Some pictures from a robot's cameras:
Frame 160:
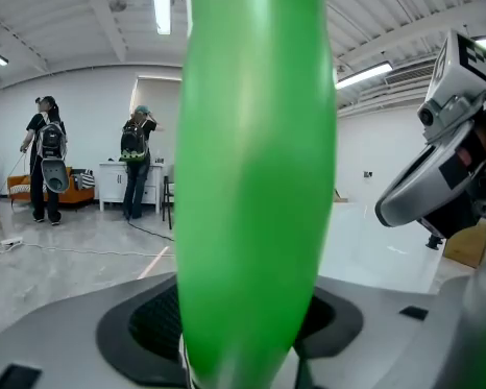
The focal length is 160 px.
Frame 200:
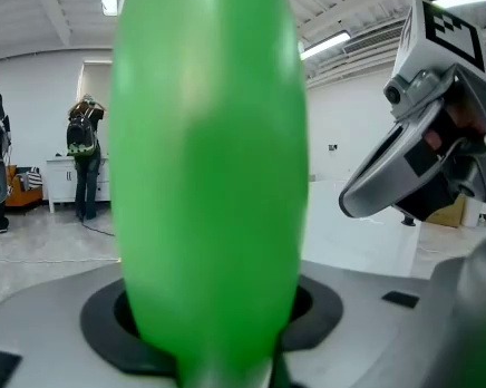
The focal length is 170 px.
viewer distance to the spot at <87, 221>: 1.40 m
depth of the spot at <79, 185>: 1.40 m
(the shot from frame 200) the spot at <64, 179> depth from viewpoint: 1.40 m
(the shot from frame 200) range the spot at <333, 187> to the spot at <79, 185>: 2.53 m
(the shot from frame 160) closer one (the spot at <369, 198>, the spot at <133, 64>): the spot at <133, 64>
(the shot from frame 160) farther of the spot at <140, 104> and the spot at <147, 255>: the spot at <140, 104>
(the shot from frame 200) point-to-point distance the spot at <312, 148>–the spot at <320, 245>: 3.14 m
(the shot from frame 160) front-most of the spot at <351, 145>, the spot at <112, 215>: the spot at <112, 215>
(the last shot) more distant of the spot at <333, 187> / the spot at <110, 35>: the spot at <110, 35>
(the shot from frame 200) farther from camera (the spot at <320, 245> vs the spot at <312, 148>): the spot at <312, 148>
